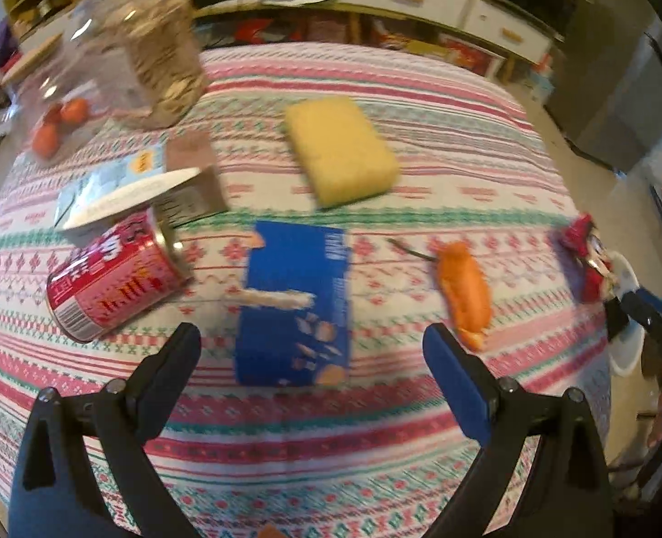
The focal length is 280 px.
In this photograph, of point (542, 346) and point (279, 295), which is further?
point (542, 346)

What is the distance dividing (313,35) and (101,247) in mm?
1078

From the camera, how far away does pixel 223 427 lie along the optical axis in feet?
0.43

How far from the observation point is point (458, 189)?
0.21m

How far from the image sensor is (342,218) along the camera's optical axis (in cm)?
19.0

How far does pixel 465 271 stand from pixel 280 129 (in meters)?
0.18

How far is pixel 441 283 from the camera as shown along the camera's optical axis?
6.90 inches

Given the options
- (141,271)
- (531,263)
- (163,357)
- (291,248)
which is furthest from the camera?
(531,263)

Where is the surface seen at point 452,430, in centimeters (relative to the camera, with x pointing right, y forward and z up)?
(8.0, 14.9, -10.6)

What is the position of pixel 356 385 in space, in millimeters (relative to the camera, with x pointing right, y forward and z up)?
(15, 154, -68)

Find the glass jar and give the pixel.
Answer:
(159, 49)

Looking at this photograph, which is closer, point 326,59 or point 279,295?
point 279,295

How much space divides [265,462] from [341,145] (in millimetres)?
205

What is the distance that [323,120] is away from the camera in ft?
0.60

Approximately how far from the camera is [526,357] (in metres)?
0.17

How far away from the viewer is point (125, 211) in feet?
0.41

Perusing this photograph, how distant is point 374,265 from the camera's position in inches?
7.14

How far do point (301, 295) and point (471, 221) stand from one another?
151 millimetres
